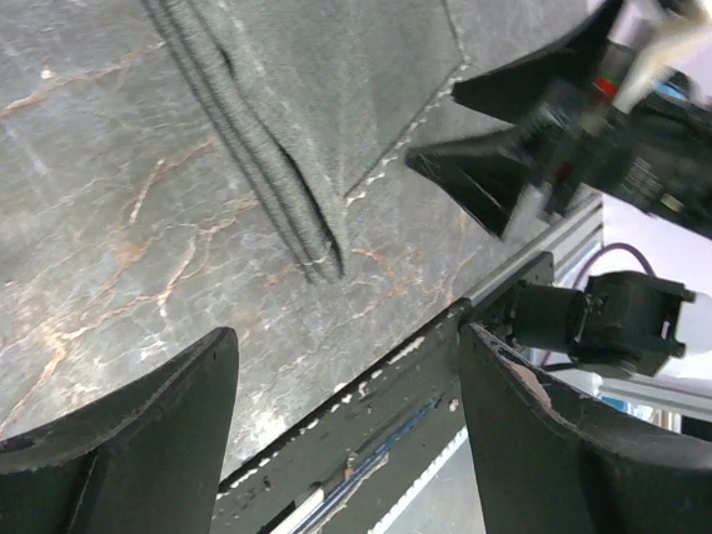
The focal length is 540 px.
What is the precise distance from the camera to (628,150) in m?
0.260

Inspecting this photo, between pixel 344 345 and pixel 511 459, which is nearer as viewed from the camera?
pixel 511 459

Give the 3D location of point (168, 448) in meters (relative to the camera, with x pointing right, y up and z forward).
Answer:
(-0.032, -0.031, 0.091)

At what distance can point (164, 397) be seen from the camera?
0.093m

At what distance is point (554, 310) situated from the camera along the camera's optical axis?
0.498 m

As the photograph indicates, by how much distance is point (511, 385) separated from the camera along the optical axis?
99mm

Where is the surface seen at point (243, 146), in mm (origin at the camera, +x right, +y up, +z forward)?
(-58, 62, 280)

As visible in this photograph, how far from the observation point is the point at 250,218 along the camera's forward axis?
0.945 ft

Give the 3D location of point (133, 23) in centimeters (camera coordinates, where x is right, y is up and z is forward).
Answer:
(-9.5, 10.4, 23.0)

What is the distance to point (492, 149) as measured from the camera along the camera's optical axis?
10.81 inches

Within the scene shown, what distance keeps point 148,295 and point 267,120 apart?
112 mm

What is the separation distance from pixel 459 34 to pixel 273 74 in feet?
0.674

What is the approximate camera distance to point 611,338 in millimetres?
442

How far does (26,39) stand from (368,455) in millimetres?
319

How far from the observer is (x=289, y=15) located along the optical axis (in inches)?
11.61

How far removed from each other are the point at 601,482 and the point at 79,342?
21.7 centimetres

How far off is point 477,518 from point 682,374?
24.0cm

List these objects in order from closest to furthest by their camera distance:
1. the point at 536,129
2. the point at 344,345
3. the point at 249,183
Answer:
the point at 536,129, the point at 249,183, the point at 344,345

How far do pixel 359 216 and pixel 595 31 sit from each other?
6.67 inches

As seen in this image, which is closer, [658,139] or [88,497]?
[88,497]

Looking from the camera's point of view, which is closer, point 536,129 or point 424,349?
point 536,129

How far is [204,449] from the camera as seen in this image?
11.3 centimetres

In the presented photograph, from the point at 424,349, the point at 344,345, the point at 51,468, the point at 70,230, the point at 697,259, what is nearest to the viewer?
the point at 51,468
